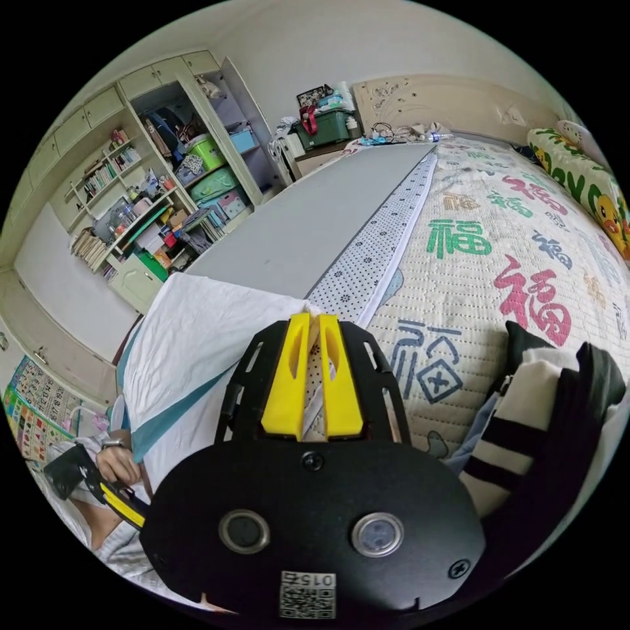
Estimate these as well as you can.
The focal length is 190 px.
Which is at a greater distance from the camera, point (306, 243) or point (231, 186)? Point (231, 186).
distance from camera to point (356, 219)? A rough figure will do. 327 millimetres.
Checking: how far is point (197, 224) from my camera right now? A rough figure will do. 1391 millimetres.
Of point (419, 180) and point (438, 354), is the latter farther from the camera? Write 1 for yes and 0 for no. 0
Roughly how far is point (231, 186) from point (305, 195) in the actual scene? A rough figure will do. 2093 millimetres.
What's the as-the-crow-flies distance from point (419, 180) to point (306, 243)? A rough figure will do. 343 millimetres.
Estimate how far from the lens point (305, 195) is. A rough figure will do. 514 millimetres.
